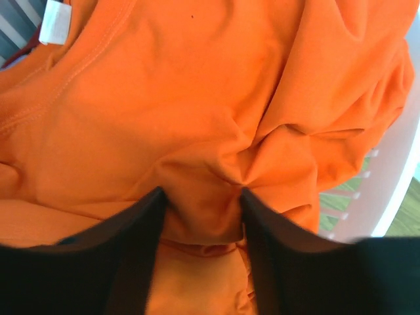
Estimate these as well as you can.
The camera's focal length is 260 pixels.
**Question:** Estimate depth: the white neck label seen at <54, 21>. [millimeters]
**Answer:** In camera coordinates, the white neck label seen at <54, 21> has a depth of 164 mm.

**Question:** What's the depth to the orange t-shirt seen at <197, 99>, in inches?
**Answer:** From the lens, the orange t-shirt seen at <197, 99> is about 6.2 in away.

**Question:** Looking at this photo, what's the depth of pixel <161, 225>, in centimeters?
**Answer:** The estimated depth of pixel <161, 225> from the camera is 13.5 cm.

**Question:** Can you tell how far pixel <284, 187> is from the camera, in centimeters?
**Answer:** Measured from the camera, pixel <284, 187> is 15.0 cm away.

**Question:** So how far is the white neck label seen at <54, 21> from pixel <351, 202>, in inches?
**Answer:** As the crow flies, the white neck label seen at <54, 21> to pixel <351, 202> is 10.3 in.

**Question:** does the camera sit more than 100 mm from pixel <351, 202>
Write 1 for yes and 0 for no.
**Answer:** 1

